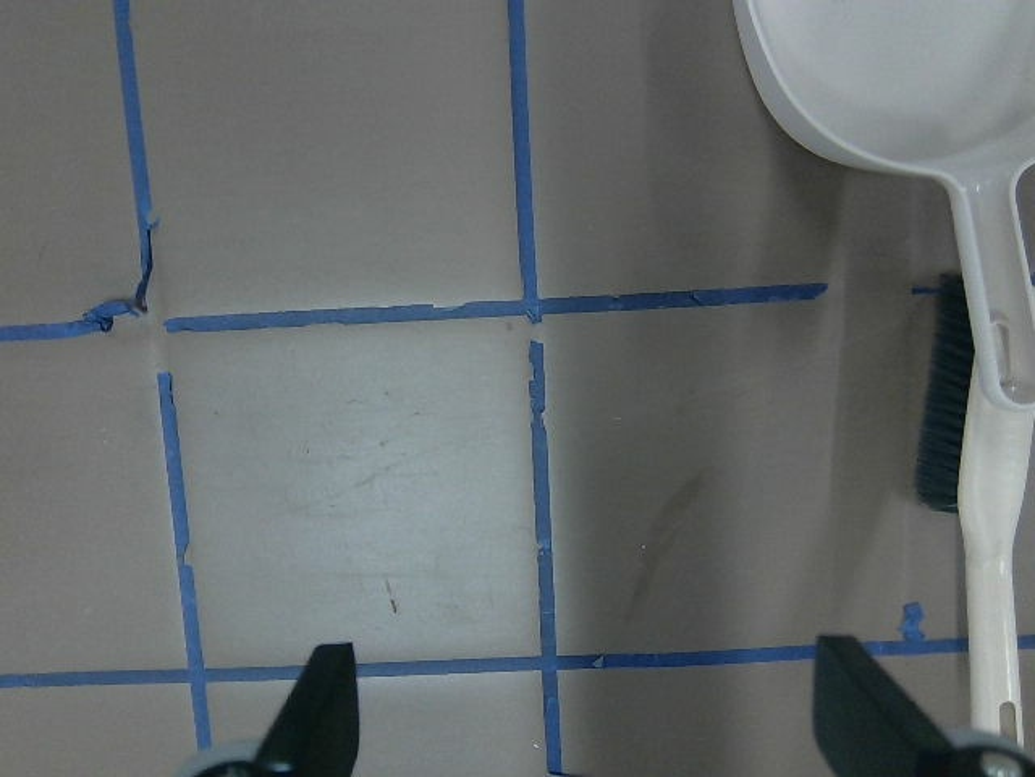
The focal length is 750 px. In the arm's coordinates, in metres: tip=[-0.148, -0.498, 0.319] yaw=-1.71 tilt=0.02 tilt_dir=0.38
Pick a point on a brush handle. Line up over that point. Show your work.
Brush handle: at (996, 436)
Spot straight below the gripper: (551, 433)
Error right in the picture ≈ 0.251 m
Error up in the picture ≈ 0.003 m
Picture right, in the arm's axes = (cos(yaw), sin(yaw)) = (cos(-1.71), sin(-1.71)) = (-0.139, -0.990)
Picture up, in the arm's axes = (-sin(yaw), cos(yaw)) = (0.990, -0.139)
Move = error right × picture right + error up × picture up = 0.251 × (-0.139, -0.990) + 0.003 × (0.990, -0.139) = (-0.032, -0.249) m
New position = tip + move = (-0.148, -0.498) + (-0.032, -0.249) = (-0.180, -0.747) m
Length of the move = √((-0.032)² + (-0.249)²) = 0.251 m
Lined up before moving (within 0.02 m)? 0.251 ≥ 0.02, so no
